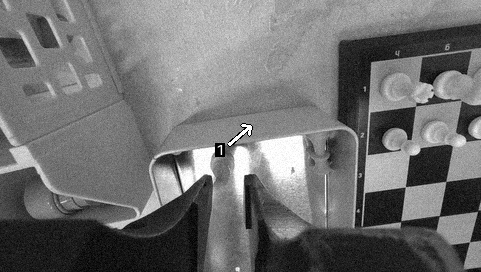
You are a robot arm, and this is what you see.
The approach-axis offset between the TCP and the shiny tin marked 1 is 2.2 cm.
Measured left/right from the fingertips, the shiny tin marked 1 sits 1.2 cm to the right.
